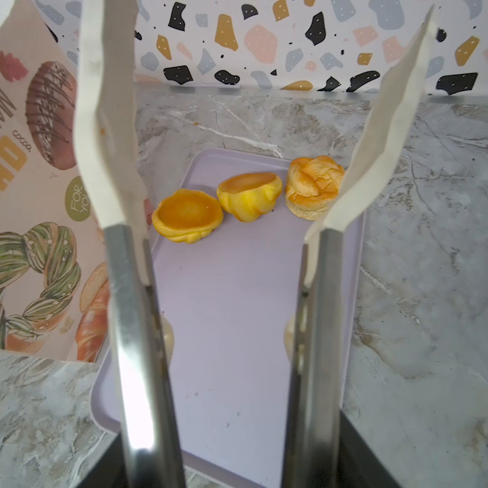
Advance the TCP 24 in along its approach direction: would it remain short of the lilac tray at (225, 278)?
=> no
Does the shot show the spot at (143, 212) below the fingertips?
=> no
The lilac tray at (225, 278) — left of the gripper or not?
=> yes
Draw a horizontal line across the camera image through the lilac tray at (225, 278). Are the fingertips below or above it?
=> below
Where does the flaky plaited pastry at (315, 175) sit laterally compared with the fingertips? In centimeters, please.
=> right by 11 cm
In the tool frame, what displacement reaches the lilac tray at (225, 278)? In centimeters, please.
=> left by 1 cm; down by 12 cm; forward by 24 cm
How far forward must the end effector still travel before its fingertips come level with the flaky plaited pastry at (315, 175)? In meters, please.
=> ~0.30 m
